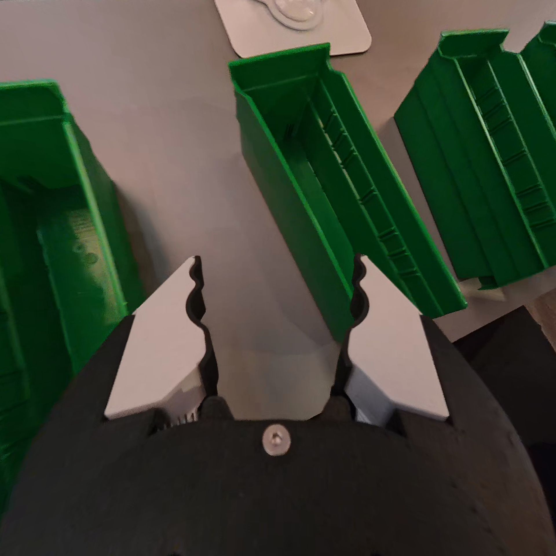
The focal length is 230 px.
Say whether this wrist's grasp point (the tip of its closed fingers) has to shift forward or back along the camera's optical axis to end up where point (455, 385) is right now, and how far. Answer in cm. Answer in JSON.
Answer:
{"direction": "back", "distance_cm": 8.8}

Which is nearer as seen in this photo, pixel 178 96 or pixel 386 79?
pixel 178 96

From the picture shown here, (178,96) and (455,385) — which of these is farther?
(178,96)

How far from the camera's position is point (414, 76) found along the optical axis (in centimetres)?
38.2

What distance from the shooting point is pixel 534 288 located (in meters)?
0.36

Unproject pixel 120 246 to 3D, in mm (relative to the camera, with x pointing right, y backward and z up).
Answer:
(-134, -199, 27)

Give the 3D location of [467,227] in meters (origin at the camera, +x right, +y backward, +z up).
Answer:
(0.245, -0.301, 0.065)

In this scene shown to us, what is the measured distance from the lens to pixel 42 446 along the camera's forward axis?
0.05m

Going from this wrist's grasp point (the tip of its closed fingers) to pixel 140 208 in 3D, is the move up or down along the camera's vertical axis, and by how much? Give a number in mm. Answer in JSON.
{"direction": "up", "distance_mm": 63}

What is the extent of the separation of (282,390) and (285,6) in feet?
1.72

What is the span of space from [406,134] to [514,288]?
283 millimetres

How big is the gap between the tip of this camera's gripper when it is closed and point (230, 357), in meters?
0.16

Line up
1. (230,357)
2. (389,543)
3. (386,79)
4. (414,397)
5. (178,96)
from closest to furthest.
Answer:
(389,543)
(414,397)
(230,357)
(178,96)
(386,79)

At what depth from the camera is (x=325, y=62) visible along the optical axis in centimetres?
23.1

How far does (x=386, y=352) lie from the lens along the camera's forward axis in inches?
2.86

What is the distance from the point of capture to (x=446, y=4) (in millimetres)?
426

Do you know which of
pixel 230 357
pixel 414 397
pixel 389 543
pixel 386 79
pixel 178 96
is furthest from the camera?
pixel 386 79

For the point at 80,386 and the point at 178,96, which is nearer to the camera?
the point at 80,386

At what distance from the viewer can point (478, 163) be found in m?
0.27

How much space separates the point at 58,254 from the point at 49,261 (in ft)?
0.03

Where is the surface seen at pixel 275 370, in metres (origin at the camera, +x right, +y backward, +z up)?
(-0.002, -0.266, -0.105)

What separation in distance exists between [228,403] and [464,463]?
0.24m

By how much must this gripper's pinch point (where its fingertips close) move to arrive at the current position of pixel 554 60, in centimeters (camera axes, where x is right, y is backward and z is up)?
(35.1, -14.5, 26.1)

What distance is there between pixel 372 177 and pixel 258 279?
0.538 ft

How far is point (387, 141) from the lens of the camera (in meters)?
0.35

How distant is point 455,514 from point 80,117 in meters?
0.41

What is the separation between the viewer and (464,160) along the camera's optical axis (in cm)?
27.8
